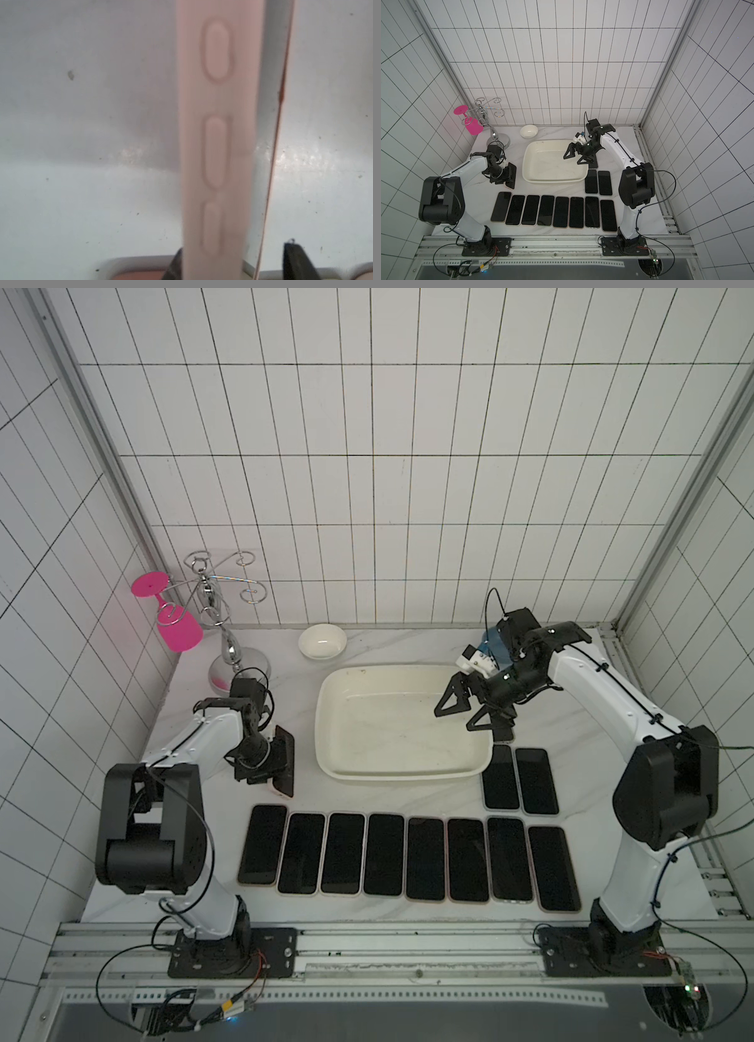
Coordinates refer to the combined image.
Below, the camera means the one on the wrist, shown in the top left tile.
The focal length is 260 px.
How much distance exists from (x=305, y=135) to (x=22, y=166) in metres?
0.119

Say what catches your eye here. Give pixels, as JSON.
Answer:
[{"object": "phone", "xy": [219, 78]}]

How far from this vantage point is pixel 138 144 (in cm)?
11.4

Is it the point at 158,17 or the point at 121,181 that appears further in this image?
the point at 121,181

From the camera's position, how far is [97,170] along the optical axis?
0.118 metres

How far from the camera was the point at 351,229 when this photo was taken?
148 mm

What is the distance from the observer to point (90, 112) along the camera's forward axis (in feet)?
0.349

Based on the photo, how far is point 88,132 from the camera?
0.110 meters

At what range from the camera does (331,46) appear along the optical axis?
3.76 inches

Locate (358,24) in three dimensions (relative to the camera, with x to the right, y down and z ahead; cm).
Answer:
(7.0, -4.4, 9.1)

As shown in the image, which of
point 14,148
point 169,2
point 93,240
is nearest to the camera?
point 169,2

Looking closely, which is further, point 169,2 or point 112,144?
point 112,144

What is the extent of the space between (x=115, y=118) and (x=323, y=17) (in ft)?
0.297

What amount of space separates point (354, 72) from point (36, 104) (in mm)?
128

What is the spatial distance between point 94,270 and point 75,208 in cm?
3.7

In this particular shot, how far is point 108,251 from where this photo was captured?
0.140 metres

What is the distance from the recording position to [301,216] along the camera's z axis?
0.457 feet

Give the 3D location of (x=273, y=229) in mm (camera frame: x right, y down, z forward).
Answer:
(49, 46, 142)
